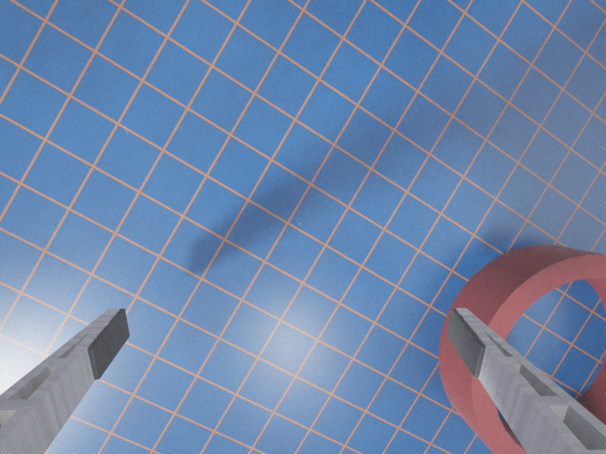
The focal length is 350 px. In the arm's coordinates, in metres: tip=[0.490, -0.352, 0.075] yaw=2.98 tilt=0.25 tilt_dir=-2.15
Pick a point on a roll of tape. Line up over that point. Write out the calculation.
Roll of tape: at (500, 310)
Going straight down, the gripper lands at: (283, 295)
Gap right in the picture ≈ 0.077 m
Gap up in the picture ≈ -0.001 m
Picture right, in the arm's axes = (cos(yaw), sin(yaw)) = (cos(2.98), sin(2.98)) = (-0.987, 0.161)
Picture up, in the arm's axes = (-sin(yaw), cos(yaw)) = (-0.161, -0.987)
Move = gap right × picture right + gap up × picture up = 0.077 × (-0.987, 0.161) + (-0.001) × (-0.161, -0.987) = (-0.076, 0.013) m
New position = tip + move = (0.490, -0.352) + (-0.076, 0.013) = (0.414, -0.339) m
Length of the move = √((-0.076)² + 0.013²) = 0.077 m
Lined up before moving (within 0.02 m)? 0.077 ≥ 0.02, so no
